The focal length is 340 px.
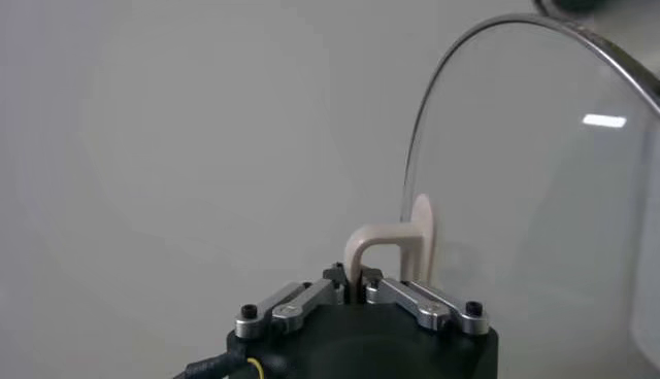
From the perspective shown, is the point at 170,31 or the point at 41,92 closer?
the point at 170,31

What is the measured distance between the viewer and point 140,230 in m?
0.649

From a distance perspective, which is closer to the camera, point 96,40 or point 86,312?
point 96,40

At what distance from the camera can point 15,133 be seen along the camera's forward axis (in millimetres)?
635

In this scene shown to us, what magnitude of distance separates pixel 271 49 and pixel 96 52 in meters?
0.318

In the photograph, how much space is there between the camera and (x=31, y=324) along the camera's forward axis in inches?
29.22

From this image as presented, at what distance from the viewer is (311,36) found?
0.528m

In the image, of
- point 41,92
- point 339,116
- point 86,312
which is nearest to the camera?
point 339,116

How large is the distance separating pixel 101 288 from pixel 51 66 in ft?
1.435

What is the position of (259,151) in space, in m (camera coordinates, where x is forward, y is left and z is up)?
(0.593, 0.129, 0.071)

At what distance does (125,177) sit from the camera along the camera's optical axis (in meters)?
0.636

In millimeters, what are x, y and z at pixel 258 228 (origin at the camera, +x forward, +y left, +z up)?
(630, 139, -66)

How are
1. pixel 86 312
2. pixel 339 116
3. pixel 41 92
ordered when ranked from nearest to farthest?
pixel 339 116 → pixel 41 92 → pixel 86 312

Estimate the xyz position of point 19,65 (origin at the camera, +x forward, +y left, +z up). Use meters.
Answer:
(0.606, 0.566, 0.229)

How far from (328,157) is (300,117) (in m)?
0.080

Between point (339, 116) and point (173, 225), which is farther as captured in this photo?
point (173, 225)

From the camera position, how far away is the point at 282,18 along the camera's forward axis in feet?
1.739

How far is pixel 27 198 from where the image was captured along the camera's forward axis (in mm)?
668

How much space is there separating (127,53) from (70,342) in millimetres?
639

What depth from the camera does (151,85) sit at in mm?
591

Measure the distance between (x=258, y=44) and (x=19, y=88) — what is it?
1.514 ft

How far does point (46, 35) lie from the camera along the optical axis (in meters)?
0.589

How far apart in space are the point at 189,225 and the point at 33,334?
1.576ft
